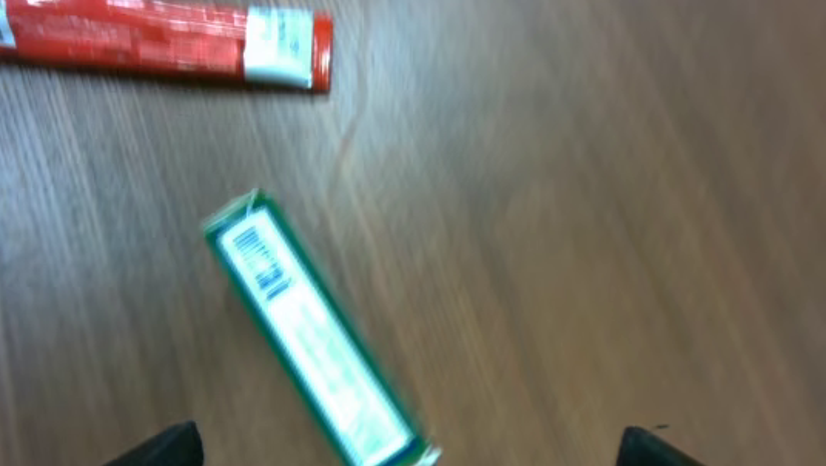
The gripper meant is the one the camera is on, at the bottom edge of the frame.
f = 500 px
Tell me the along-axis distance from the gripper's tips to the red packet at 124,31.
1: 5 inches
2: 9 inches
1
How much left-right adjustment before the fingers are lined up with the red packet at 124,31?
1: 4 inches to the right
2: 4 inches to the left
2
Would the gripper still be short of the green packet at 384,448 after advancing 0.7 inches in the direction it points?
1: No
2: Yes
2
Where is the red packet at 124,31 vertically relative to where my hand is pointing, in the wrist camera image?
1: 3 inches down
2: 3 inches up
2
